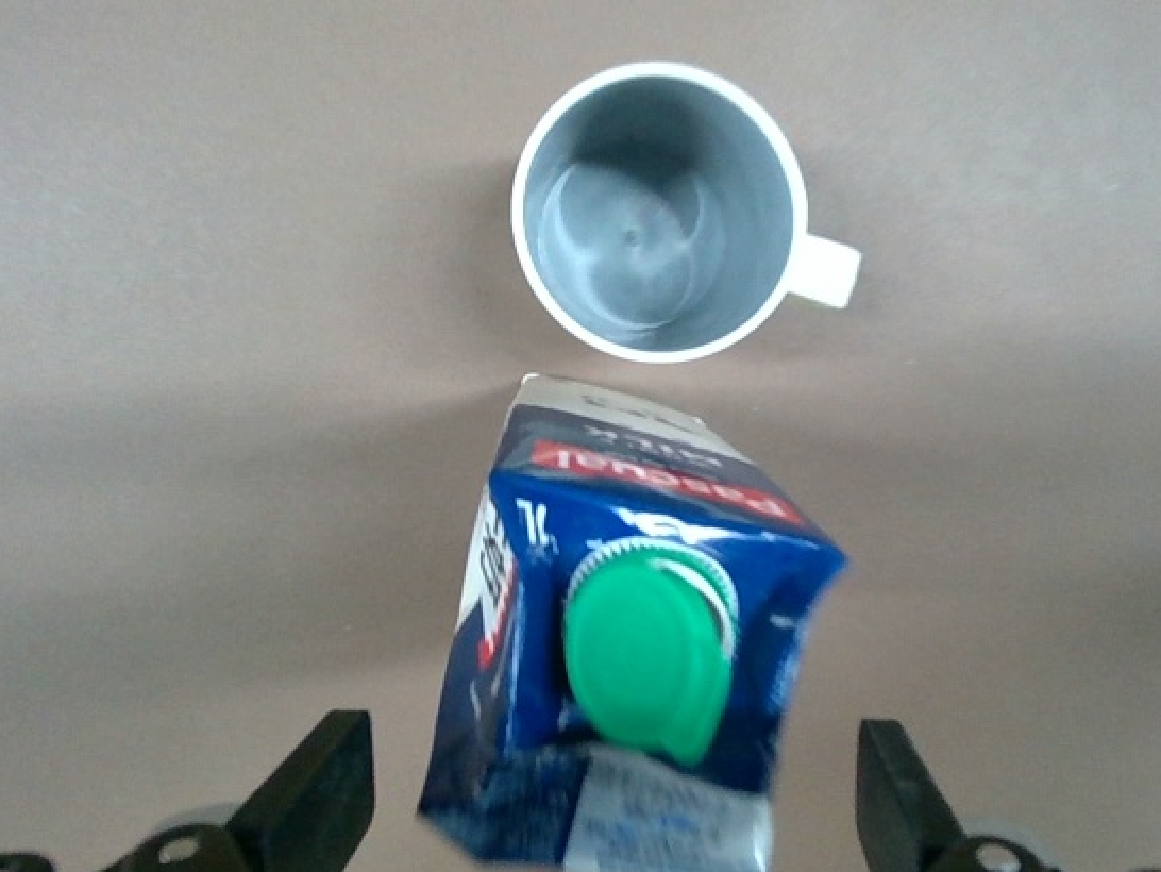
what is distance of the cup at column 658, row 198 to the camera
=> 12.4 inches.
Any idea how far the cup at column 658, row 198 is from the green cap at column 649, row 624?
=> 8.6 inches.
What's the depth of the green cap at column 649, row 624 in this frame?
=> 5.4 inches.
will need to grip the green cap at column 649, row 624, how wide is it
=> 1.1 inches.
